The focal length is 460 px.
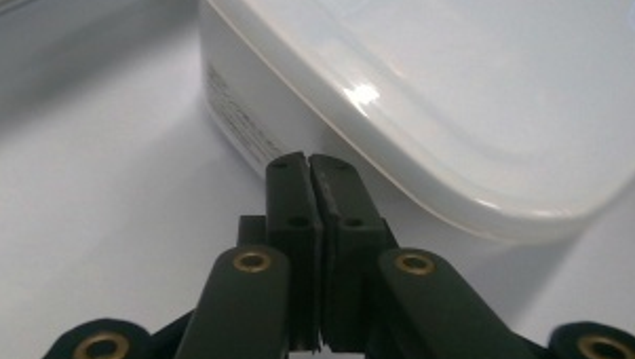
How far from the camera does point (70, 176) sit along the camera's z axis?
0.133 meters

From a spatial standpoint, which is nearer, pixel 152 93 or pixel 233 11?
pixel 233 11

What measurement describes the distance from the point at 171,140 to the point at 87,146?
1.03 inches

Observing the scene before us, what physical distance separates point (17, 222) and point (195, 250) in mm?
51

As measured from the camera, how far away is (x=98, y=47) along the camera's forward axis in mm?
157

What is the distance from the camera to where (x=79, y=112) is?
5.63 inches

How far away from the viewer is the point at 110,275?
122 mm

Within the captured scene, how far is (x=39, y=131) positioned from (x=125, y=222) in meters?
0.042

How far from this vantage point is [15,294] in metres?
0.113

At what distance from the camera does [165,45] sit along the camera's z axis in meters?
0.164

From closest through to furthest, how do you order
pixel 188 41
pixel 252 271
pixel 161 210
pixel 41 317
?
pixel 252 271 → pixel 41 317 → pixel 161 210 → pixel 188 41

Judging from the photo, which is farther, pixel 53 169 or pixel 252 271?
pixel 53 169

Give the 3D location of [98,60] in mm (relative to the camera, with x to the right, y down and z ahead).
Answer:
(-76, -41, 154)

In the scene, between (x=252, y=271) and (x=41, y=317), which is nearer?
(x=252, y=271)

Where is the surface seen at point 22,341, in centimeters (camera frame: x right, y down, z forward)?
(-7.6, 4.1, 10.9)

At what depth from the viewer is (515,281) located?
0.500 feet

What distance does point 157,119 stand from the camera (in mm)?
149

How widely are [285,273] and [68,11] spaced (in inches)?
5.65

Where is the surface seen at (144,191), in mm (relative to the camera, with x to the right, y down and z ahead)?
(-53, 4, 136)

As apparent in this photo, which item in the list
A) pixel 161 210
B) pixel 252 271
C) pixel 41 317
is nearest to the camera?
pixel 252 271

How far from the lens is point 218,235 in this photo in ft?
0.444

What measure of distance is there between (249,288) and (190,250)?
6.7cm

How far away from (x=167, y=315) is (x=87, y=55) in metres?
0.095
